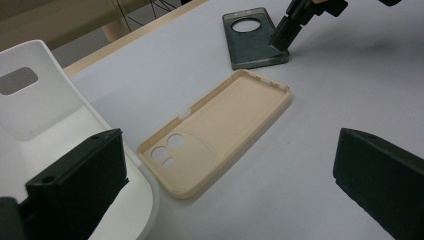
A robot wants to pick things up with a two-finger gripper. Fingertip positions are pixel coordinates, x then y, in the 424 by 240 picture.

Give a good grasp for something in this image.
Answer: [[194, 98], [207, 110]]

